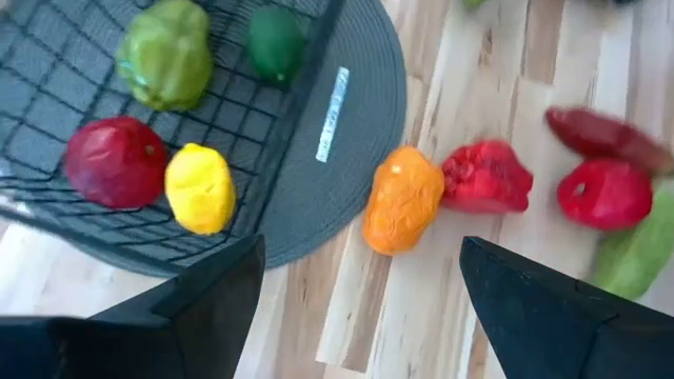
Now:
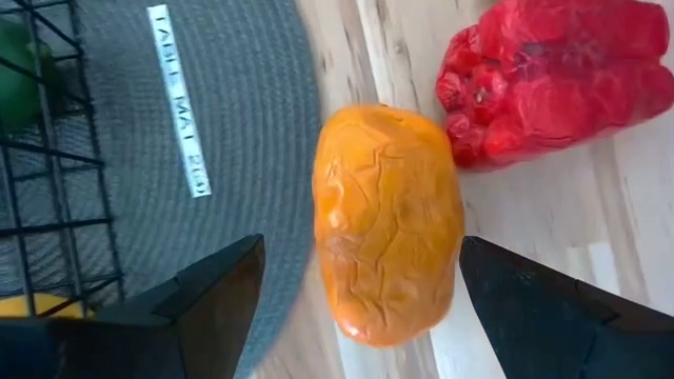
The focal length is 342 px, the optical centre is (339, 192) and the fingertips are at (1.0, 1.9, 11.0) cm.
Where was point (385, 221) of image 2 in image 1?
[412, 192]
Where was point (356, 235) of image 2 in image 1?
[399, 191]
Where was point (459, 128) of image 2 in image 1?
[447, 182]
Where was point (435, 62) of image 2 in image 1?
[447, 151]
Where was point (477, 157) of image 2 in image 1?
[451, 195]
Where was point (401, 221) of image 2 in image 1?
[417, 195]
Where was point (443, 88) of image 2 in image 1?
[447, 164]
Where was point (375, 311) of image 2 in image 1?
[391, 225]
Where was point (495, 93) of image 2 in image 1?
[468, 173]
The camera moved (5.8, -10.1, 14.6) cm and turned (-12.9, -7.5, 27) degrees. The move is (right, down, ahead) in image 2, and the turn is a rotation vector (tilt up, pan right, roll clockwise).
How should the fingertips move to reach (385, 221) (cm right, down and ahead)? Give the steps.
Match in image 1: (412, 192)
Lens distortion: small
With the camera's turn undone = (412, 192) rotated by (12.9, 7.5, -27) degrees = (435, 68)
Shift in y = 68 - 221 = -153 px
Pixels from centre = 68 - 192 = -124 px
Depth = (focal length · move down - pixels from centre · move ahead) / shift = (342 · (-10.1) - (-124) · 14.6) / (-153) = (-3454.2 - (-1810.4)) / (-153) = -1643.8 / (-153) = 10.7 cm
Right of the camera = (x - centre x) · depth / focal length = (385 - 339) · 10.7 / 342 = 1.4 cm
Down from the camera = (y - centre y) · depth / focal length = (221 - 192) · 10.7 / 342 = 0.9 cm
From the fingertips = (right, down, depth) - fingertips = (1.4, 0.9, 10.7) - (1.0, 1.9, 11.0) = (0.4, -1.0, -0.3) cm
Between the fingers? maybe
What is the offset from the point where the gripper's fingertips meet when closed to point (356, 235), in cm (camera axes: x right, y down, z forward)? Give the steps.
Match in image 1: (399, 191)
Lens distortion: small
With the camera's turn undone = (399, 191) rotated by (12.9, 7.5, -27) degrees = (422, 74)
Shift in y = 74 - 235 = -161 px
Pixels from centre = 74 - 192 = -118 px
Depth = (focal length · move down - pixels from centre · move ahead) / shift = (342 · (-10.1) - (-118) · 14.6) / (-161) = (-3454.2 - (-1722.8)) / (-161) = -1731.4 / (-161) = 10.8 cm
Right of the camera = (x - centre x) · depth / focal length = (356 - 339) · 10.8 / 342 = 0.5 cm
Down from the camera = (y - centre y) · depth / focal length = (235 - 192) · 10.8 / 342 = 1.4 cm
From the fingertips = (right, down, depth) - fingertips = (0.5, 1.4, 10.8) - (1.0, 1.9, 11.0) = (-0.5, -0.5, -0.2) cm
Between the fingers? yes
